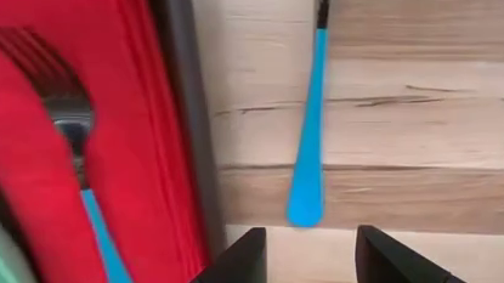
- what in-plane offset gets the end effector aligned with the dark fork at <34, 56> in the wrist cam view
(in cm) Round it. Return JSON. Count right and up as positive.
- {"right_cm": -12, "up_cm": 4}
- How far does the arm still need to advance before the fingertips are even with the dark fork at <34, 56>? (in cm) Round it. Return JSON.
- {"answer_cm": 10}
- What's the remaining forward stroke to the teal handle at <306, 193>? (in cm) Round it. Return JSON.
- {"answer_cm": 11}
